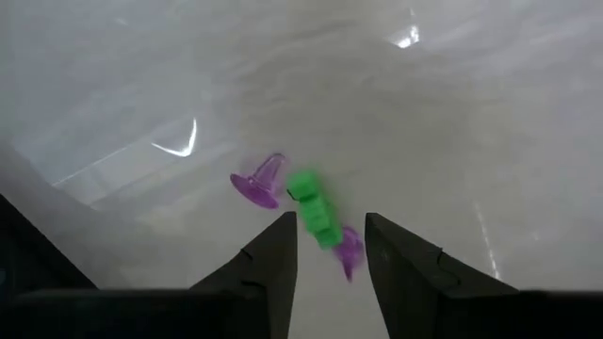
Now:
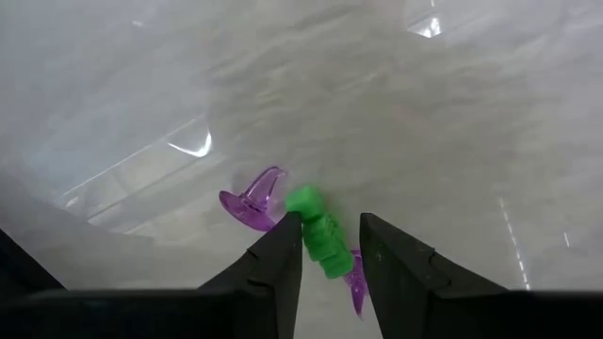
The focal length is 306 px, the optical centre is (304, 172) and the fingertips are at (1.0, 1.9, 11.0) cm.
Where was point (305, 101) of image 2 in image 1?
[306, 98]
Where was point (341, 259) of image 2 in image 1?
[333, 232]
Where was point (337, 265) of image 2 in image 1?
[330, 236]
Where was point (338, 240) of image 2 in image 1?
[331, 217]
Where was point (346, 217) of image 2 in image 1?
[338, 198]
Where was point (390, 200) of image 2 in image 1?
[376, 185]
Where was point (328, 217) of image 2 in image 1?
[323, 197]
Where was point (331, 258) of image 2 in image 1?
[324, 231]
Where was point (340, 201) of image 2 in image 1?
[333, 184]
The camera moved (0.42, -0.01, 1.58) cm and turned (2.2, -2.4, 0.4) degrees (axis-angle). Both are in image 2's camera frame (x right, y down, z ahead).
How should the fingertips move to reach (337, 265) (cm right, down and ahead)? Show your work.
Match in image 1: (330, 236)
Lens distortion: small, but there's too little parallax to triangulate reliably
Estimated depth ≈ 11.2 cm
Right of the camera = (x - centre x) · depth / focal length = (337 - 304) · 11.2 / 306 = 1.2 cm
Down from the camera = (y - centre y) · depth / focal length = (265 - 172) · 11.2 / 306 = 3.4 cm
From the fingertips = (right, down, depth) - fingertips = (1.2, 3.4, 11.2) - (1.0, 1.9, 11.0) = (0.2, 1.5, 0.2) cm
If I closed now, would that point be between the fingertips? maybe
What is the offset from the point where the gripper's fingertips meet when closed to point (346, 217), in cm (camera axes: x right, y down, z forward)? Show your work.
Match in image 1: (338, 198)
Lens distortion: small
With the camera's turn undone = (338, 198) rotated by (-2.2, 2.4, -0.4) degrees = (351, 210)
Shift in y = 210 - 217 = -7 px, too small to triangulate
Estimated depth ≈ 11.6 cm
Right of the camera = (x - centre x) · depth / focal length = (346 - 304) · 11.6 / 306 = 1.6 cm
Down from the camera = (y - centre y) · depth / focal length = (217 - 172) · 11.6 / 306 = 1.7 cm
From the fingertips = (right, down, depth) - fingertips = (1.6, 1.7, 11.6) - (1.0, 1.9, 11.0) = (0.6, -0.2, 0.6) cm
If I closed now, would that point be between the fingertips? maybe
